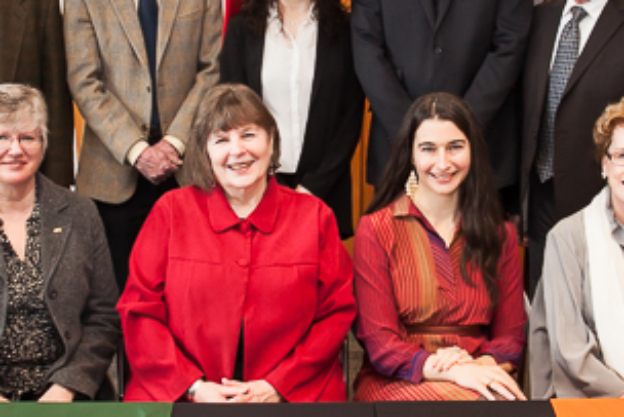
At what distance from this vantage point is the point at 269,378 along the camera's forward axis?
2.63 meters

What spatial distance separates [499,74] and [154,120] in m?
1.20

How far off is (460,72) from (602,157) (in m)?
0.77

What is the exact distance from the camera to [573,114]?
324 cm

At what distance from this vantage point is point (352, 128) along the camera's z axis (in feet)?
11.6

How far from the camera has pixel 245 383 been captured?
2619 millimetres

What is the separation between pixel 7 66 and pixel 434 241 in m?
1.61

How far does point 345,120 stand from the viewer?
11.6ft

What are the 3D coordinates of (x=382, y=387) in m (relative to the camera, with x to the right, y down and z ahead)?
(0.20, 0.50, 2.77)

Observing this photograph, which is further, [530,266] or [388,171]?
[530,266]

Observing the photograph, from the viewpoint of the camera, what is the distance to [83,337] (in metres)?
2.78

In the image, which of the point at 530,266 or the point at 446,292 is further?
the point at 530,266

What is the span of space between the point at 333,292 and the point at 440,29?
1.10 metres

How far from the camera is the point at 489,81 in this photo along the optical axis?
10.9 feet

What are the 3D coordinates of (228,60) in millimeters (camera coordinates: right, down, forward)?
(-288, -514, 3479)

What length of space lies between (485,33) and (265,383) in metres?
1.48

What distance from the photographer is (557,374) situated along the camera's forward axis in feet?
8.60

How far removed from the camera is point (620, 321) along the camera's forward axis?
101 inches

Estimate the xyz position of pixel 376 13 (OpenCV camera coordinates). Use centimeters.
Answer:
(22, -67, 342)

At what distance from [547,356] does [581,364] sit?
150mm
